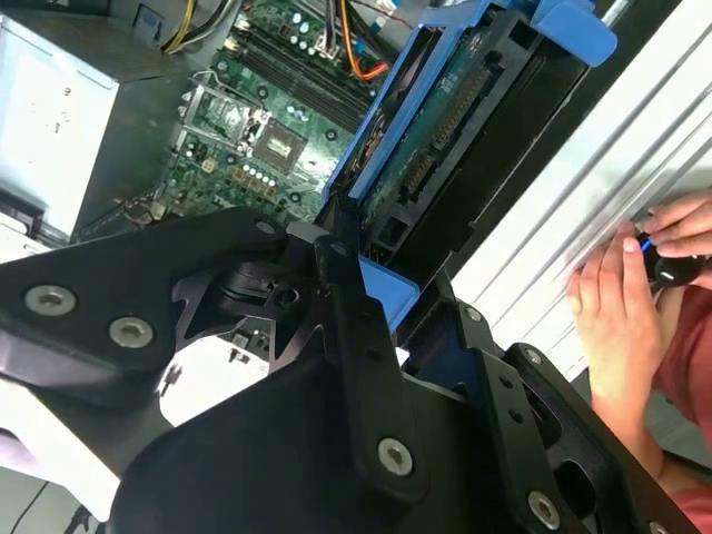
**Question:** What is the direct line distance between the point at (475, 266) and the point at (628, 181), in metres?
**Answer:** 0.174

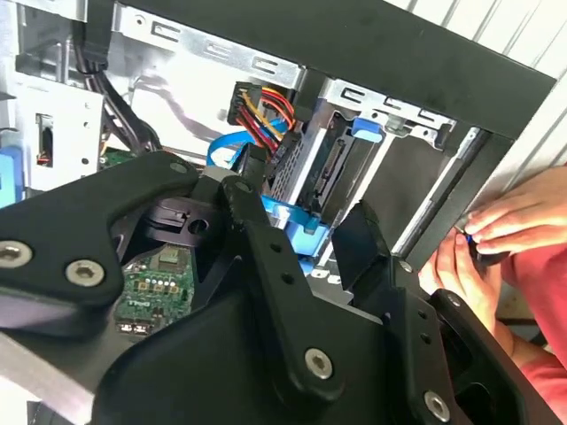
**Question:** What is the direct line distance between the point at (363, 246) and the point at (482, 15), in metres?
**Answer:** 0.325

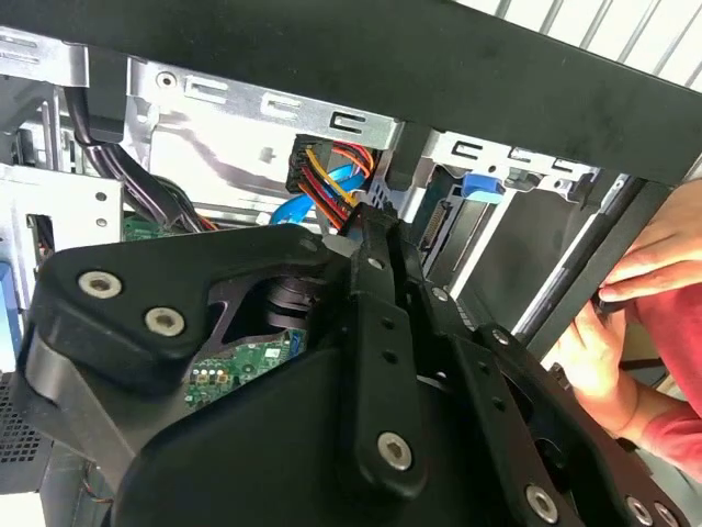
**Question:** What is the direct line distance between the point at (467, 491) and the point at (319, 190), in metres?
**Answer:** 0.128

